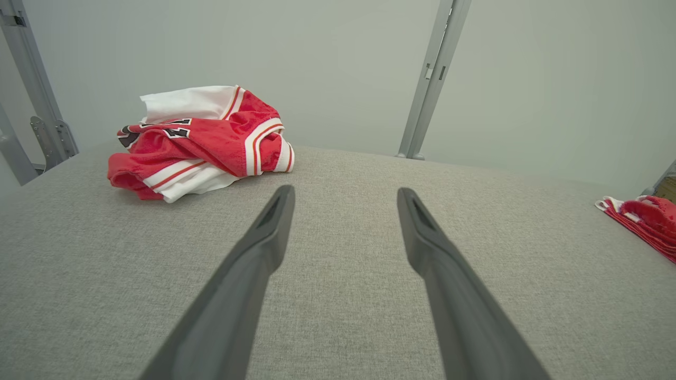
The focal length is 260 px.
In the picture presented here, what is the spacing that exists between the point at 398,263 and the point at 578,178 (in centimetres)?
94.5

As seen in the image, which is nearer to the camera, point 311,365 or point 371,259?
point 311,365

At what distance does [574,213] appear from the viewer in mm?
366

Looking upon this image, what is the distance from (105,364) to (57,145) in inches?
30.17

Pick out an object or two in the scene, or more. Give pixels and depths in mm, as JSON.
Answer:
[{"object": "jersey", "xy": [206, 142], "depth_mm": 262}]

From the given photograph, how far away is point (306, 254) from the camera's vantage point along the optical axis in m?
0.234

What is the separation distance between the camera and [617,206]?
0.381 m

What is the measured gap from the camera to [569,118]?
2.310 ft

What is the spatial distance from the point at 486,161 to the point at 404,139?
0.278 m

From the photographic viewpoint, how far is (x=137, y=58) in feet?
1.721

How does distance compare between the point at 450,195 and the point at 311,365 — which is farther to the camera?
the point at 450,195

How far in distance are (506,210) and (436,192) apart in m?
0.095

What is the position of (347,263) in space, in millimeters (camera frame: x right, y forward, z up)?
(9, 233, -73)

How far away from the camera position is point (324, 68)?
58.6cm

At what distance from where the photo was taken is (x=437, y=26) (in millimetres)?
577

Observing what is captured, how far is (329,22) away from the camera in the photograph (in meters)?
0.533

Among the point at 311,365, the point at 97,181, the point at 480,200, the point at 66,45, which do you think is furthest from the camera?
the point at 66,45

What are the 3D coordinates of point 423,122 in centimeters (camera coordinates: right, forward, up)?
(23.8, 71.1, 16.9)
